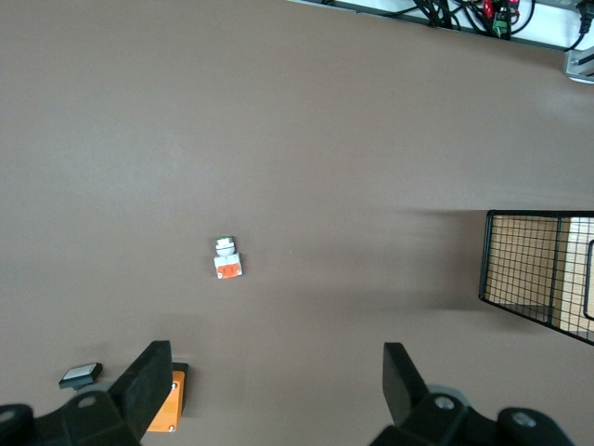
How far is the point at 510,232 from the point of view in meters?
0.572

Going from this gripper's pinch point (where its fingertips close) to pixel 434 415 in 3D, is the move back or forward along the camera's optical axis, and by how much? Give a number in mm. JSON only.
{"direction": "back", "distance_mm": 65}

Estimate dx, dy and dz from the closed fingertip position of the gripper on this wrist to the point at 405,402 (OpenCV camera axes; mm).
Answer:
(45, -4, -46)

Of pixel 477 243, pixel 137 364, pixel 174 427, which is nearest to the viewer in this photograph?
pixel 137 364

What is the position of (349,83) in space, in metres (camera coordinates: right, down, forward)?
(0.081, -0.234, 0.585)

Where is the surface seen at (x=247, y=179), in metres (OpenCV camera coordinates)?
(-0.084, -0.075, 0.576)

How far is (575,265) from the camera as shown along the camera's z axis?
45.3 cm

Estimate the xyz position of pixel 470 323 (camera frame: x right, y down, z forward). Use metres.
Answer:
(0.299, 0.170, 0.629)

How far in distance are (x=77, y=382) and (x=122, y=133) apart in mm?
383

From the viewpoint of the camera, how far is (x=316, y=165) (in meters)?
0.587

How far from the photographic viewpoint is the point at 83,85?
21.35 inches

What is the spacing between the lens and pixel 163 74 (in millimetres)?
554

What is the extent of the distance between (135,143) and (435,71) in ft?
1.651

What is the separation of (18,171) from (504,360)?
86.1 cm

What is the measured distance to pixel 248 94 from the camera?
1.867 ft

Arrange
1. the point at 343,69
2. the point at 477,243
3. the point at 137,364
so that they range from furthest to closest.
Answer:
the point at 477,243 → the point at 343,69 → the point at 137,364

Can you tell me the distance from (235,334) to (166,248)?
7.01 inches

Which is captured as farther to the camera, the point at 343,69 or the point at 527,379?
the point at 527,379

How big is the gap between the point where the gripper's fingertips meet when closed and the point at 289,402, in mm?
497

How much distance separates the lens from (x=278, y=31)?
56.9 centimetres

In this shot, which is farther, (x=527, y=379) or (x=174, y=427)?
(x=527, y=379)

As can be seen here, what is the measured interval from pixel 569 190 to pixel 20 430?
78.4 centimetres

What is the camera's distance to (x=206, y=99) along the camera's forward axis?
1.847 feet

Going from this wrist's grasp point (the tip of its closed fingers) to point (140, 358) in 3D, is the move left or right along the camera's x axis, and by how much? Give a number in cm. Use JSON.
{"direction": "left", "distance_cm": 4.9}

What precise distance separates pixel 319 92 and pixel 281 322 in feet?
1.250

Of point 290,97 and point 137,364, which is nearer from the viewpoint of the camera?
point 137,364

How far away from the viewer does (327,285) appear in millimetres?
599
